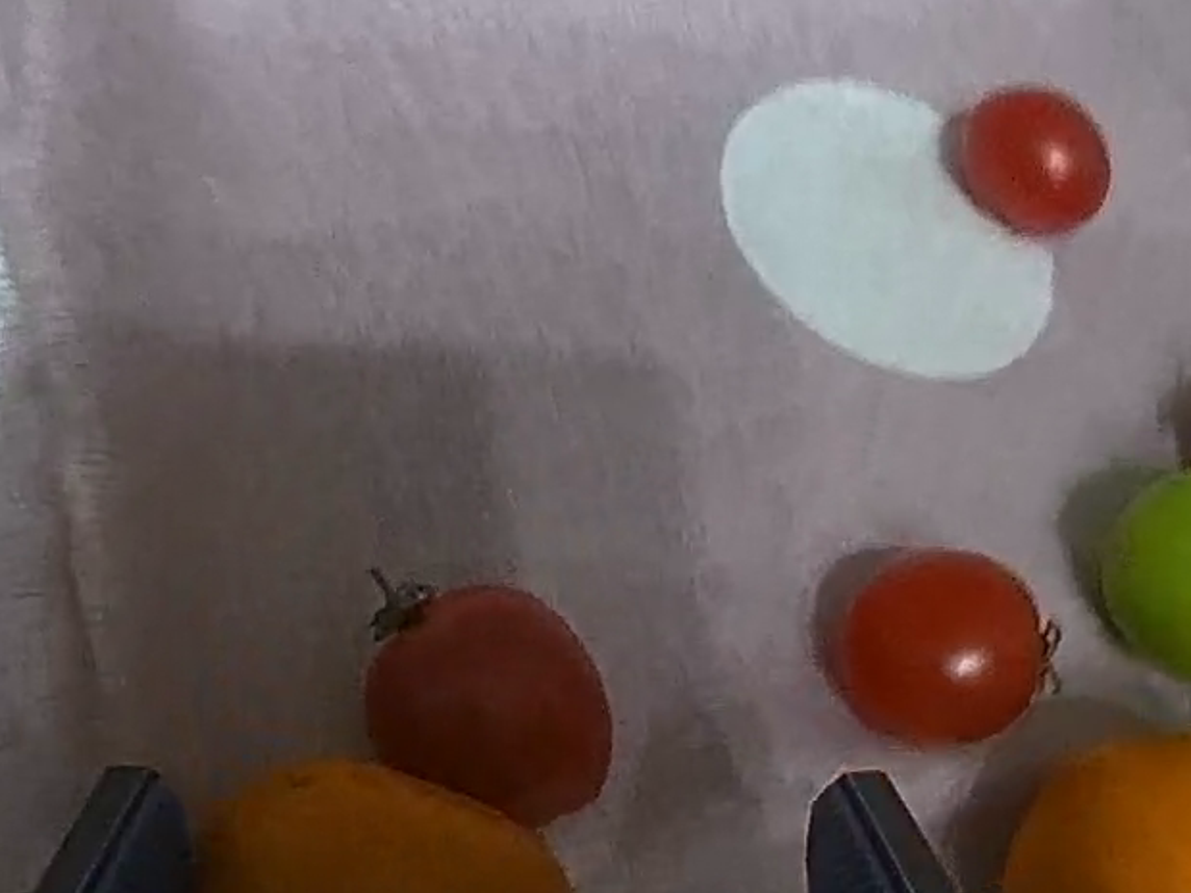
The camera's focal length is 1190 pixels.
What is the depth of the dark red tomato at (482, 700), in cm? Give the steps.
Real size: about 3.1 cm
Edge pixels: (364, 681), (613, 722)
Apparent size = sqrt((613 - 364)^2 + (722 - 681)^2) = 252 px
Depth = focal length * real size / apparent size = 1190 * 3.1 / 252 = 14.6 cm
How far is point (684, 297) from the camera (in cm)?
19.5
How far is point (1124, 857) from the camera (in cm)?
12.0
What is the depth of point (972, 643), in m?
0.146
